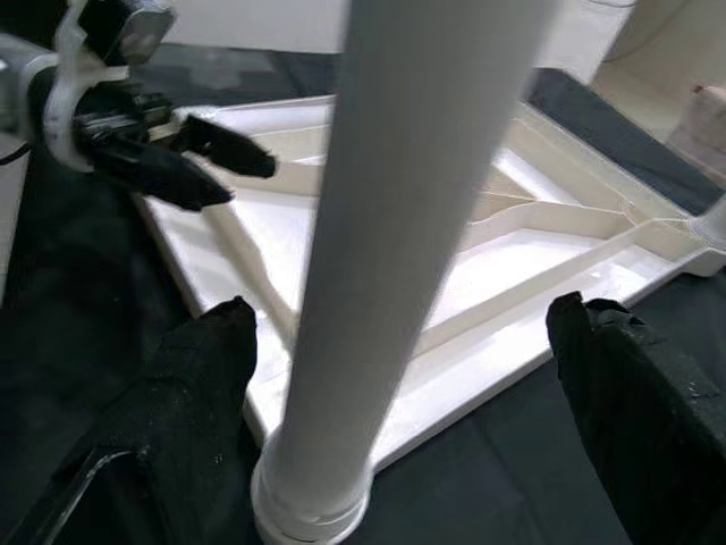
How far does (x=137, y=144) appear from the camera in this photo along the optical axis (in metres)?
0.254

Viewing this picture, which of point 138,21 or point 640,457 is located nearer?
point 640,457

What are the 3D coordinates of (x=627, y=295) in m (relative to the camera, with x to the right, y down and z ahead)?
(0.227, 0.024, 0.384)

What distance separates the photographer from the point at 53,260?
32.0 centimetres

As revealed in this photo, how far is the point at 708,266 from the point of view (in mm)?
449

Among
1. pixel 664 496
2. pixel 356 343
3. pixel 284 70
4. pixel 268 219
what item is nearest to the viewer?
pixel 664 496

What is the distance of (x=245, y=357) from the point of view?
97mm

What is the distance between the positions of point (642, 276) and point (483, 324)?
19.4 cm

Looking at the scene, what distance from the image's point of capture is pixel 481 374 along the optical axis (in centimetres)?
30.7

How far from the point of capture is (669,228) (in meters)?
0.455

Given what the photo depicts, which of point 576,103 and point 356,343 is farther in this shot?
point 576,103

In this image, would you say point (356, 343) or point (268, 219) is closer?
point (356, 343)

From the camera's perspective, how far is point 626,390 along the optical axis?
0.073 m

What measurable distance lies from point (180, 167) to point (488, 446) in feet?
0.799

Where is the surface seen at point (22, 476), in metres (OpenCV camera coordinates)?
(-0.169, 0.105, 0.229)

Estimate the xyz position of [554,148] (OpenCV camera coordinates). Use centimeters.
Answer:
(23.0, -14.1, 53.8)

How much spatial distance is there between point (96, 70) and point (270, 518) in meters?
0.254

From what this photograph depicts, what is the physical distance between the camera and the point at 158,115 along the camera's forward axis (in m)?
0.284

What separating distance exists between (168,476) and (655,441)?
70 mm

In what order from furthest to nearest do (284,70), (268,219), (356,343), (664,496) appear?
1. (284,70)
2. (268,219)
3. (356,343)
4. (664,496)

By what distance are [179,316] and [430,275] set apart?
0.247 m

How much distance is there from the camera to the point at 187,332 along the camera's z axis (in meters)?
0.084
